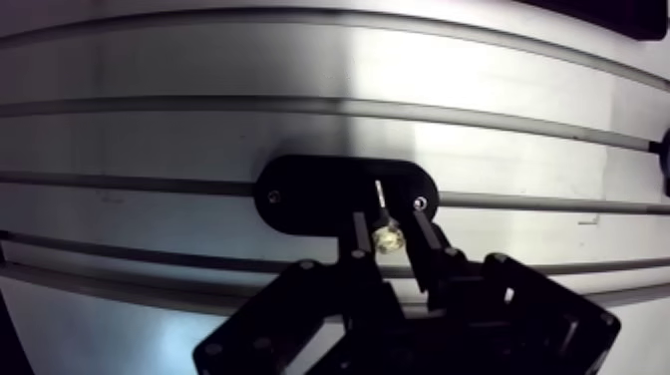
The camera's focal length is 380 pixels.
Does the photo show a slotted aluminium table?

Yes.

If I'm looking through this camera, how far away is the black oval fixture plate located at (308, 192)? Use cm. Leave out the unit. Write "unknown" for anything that's not in the picture.

21

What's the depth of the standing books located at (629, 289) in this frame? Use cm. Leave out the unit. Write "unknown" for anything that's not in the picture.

unknown

